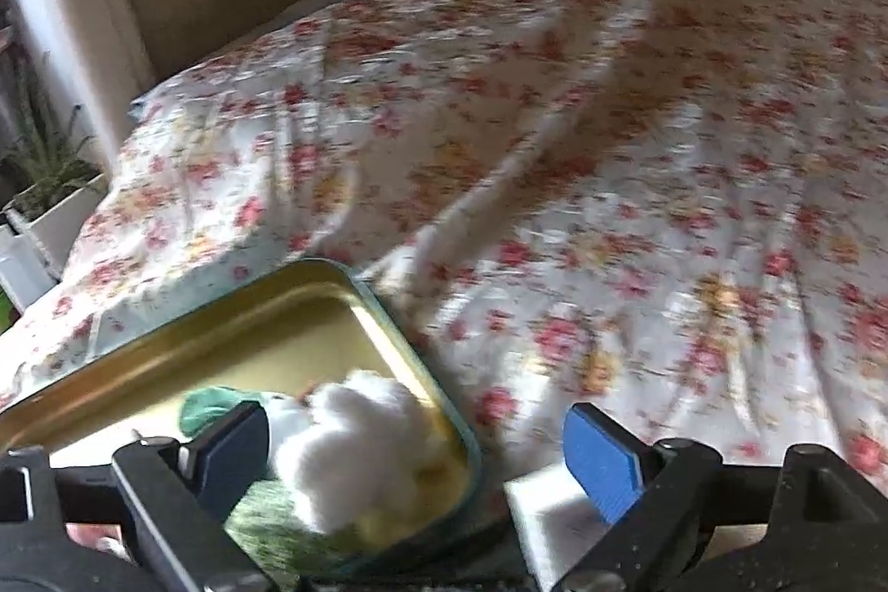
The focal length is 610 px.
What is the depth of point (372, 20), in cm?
55.0
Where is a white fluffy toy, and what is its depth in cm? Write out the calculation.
Location: (365, 445)
Endpoints: (324, 385), (384, 508)
Apparent span = √((384 − 324)² + (508 − 385)²) = 137 px
Physical span ≈ 6.6 cm
Depth = focal length × physical span / apparent span = 610 × 6.6 / 137 = 29.4 cm
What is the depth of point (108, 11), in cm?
51.4
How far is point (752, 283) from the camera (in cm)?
34.4
